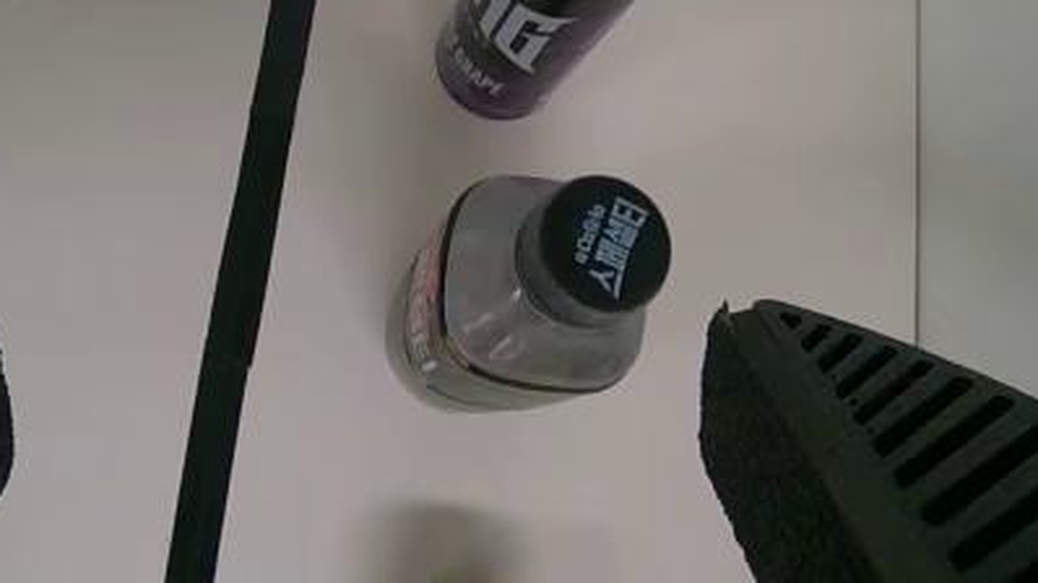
the cap at (597, 243) width (real): 4.1cm
